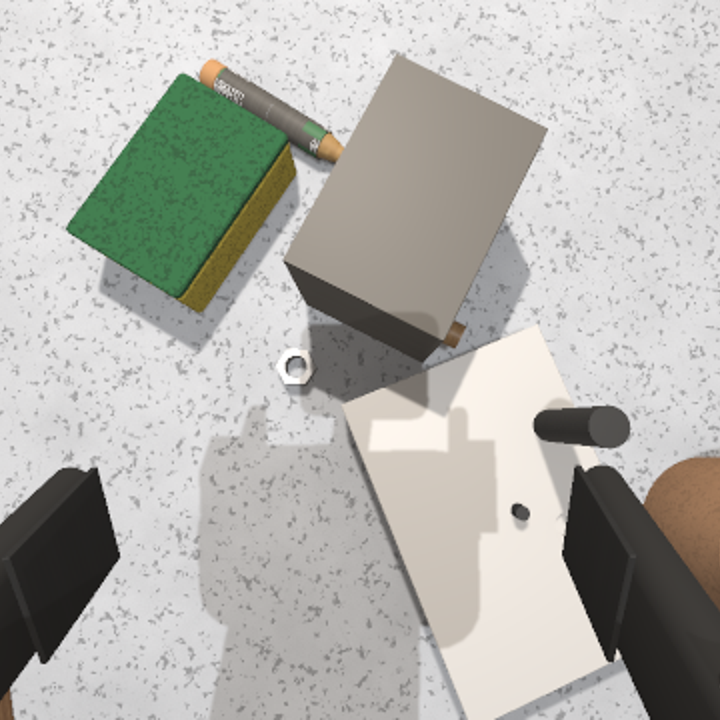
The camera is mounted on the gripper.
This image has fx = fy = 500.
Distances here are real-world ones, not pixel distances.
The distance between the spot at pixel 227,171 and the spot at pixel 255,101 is 60 millimetres.
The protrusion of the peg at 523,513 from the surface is 9 millimetres.
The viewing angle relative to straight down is 7 degrees.
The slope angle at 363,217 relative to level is 0 degrees.
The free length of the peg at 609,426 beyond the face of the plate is 66 millimetres.
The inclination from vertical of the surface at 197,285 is 2 degrees.
